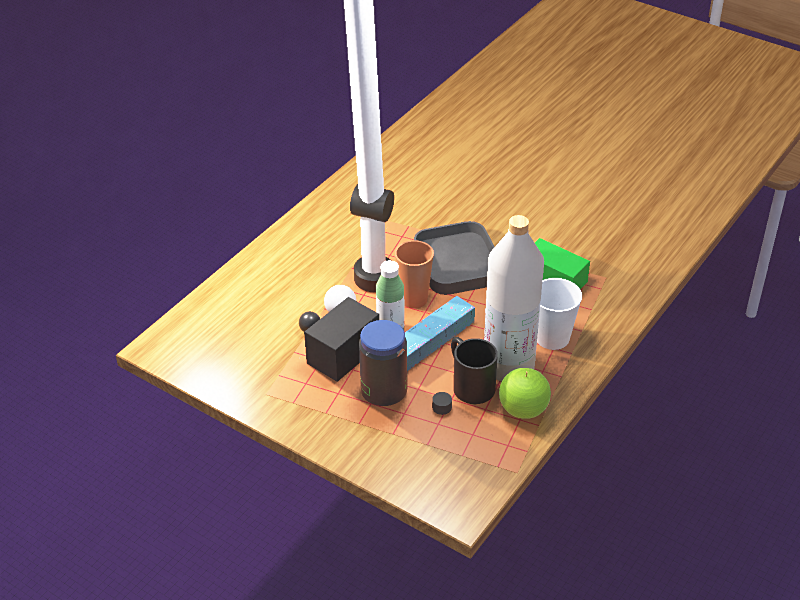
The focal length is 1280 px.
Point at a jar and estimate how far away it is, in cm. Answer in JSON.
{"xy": [383, 363], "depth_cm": 203.6}
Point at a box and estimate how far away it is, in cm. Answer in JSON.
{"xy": [338, 338], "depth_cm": 212.0}
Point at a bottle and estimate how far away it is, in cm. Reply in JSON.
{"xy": [390, 294], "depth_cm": 215.4}
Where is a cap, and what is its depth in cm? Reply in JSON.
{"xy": [442, 403], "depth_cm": 208.6}
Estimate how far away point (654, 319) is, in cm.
227.7
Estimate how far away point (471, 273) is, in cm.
234.9
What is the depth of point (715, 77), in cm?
283.5
